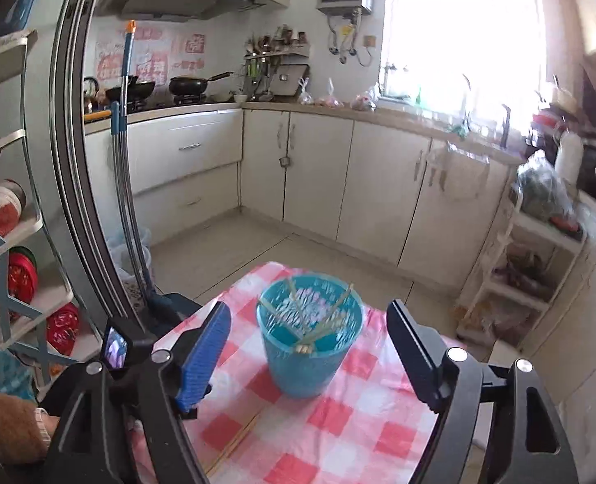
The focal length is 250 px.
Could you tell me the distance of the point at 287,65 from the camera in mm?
1554

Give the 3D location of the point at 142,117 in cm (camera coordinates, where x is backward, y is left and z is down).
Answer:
(-88.4, 71.2, -56.1)

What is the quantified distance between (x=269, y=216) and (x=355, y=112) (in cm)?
86.2

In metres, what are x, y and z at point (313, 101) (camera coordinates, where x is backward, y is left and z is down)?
(-1.296, -0.082, -0.809)

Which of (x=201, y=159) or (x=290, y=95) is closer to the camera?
(x=201, y=159)

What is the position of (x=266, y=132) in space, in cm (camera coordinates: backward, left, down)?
(-135.4, 18.5, -62.7)

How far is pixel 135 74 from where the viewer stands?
1.103 meters

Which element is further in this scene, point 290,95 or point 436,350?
point 290,95

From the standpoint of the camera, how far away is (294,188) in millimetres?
1416

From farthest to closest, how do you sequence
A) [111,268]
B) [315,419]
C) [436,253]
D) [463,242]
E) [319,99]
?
1. [319,99]
2. [436,253]
3. [463,242]
4. [111,268]
5. [315,419]

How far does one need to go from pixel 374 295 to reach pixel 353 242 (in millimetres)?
329

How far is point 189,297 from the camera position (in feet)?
3.495

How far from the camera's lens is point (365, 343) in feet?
1.408

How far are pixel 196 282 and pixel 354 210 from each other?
0.870 m

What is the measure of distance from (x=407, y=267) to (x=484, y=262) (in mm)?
449

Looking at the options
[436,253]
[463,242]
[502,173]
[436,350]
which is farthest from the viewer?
[436,253]

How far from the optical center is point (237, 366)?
0.374 metres

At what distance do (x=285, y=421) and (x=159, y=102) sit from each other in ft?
6.135

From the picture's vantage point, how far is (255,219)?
5.659ft

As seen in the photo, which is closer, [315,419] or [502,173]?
[315,419]

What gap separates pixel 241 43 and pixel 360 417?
231.8 centimetres

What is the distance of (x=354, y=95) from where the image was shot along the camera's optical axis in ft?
4.742

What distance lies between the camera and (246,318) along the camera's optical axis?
18.32 inches
